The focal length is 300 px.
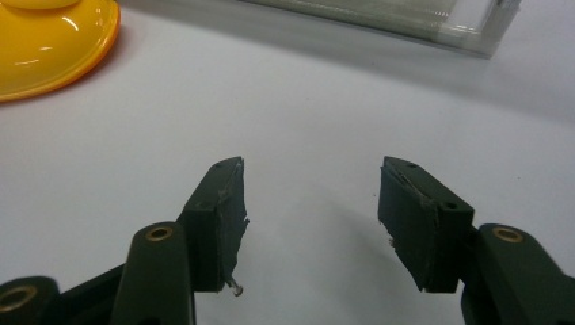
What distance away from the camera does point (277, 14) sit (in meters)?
0.224

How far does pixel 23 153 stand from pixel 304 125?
16.1cm

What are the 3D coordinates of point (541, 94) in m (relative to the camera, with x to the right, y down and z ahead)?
(0.135, -0.036, 0.155)

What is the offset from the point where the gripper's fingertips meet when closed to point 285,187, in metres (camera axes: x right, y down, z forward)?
(-0.010, 0.005, 0.026)

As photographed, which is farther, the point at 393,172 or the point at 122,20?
the point at 122,20

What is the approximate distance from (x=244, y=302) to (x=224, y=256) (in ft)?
0.170

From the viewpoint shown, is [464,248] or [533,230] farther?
[533,230]

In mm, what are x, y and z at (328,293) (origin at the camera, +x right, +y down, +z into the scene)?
(16, 50, 111)

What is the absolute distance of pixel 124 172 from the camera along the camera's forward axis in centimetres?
15.3

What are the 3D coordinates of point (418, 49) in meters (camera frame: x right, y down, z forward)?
(0.083, -0.071, 0.185)

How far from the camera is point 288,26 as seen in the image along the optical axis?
21.4 cm

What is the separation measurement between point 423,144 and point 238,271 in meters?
0.105

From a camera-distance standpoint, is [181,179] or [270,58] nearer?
[181,179]

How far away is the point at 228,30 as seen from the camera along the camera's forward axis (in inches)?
8.60

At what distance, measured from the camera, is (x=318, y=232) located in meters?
0.125

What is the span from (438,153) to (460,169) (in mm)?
12

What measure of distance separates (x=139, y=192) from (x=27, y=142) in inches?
3.48

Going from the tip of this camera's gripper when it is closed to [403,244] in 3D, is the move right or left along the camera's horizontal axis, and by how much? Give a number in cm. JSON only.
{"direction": "right", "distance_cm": 2.4}

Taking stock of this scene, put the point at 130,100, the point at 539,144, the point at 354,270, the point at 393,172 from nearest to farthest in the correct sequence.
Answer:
the point at 393,172, the point at 354,270, the point at 539,144, the point at 130,100

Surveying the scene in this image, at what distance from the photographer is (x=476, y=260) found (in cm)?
6.3

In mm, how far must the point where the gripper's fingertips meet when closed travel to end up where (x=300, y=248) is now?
31

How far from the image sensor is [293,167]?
0.474 feet

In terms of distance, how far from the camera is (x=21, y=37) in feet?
0.731

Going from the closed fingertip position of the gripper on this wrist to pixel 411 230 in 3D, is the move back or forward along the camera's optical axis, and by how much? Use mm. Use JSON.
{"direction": "back", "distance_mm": 35}

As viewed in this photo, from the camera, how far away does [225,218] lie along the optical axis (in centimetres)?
7.2

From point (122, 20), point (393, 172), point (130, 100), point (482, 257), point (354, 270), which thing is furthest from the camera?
point (122, 20)

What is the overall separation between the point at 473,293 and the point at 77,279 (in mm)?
140
